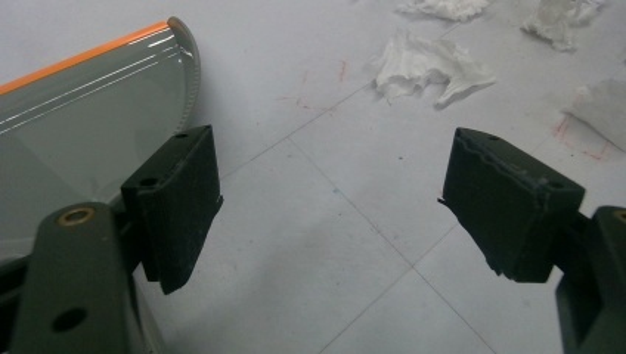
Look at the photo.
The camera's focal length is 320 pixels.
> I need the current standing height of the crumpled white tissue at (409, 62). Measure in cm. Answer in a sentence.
The crumpled white tissue at (409, 62) rises 1.6 cm from the work surface.
